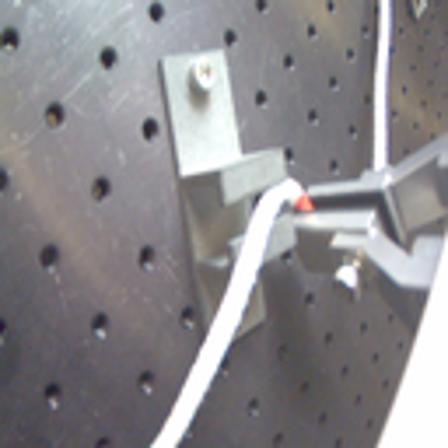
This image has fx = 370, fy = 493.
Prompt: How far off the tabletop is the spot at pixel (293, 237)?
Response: approx. 0.031 m

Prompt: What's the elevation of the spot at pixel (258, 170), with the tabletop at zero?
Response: approx. 0.028 m

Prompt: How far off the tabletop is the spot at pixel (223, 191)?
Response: approx. 0.028 m

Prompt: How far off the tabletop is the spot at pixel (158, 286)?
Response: approx. 0.000 m

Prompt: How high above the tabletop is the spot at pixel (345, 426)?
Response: approx. 0.000 m

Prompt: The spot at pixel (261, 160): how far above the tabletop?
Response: approx. 0.028 m

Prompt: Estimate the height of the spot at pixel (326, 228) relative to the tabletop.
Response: approx. 0.045 m

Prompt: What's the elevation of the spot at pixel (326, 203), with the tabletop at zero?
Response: approx. 0.035 m

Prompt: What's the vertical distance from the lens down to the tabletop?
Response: approx. 0.121 m

